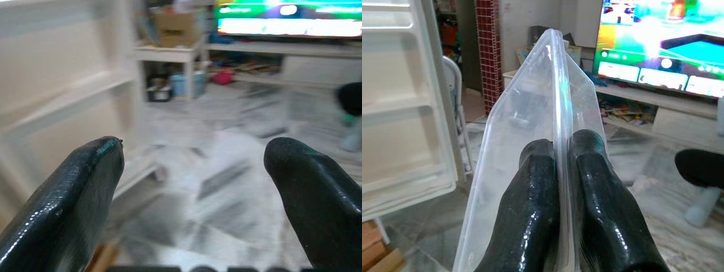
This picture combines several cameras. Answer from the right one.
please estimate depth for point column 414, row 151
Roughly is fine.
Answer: Roughly 29 in.
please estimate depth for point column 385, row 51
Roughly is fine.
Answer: Roughly 23 in.
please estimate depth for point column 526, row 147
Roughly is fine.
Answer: Roughly 3 in.
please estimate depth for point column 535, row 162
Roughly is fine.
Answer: Roughly 3 in.
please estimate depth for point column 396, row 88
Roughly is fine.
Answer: Roughly 25 in.
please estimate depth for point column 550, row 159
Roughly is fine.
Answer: Roughly 3 in.
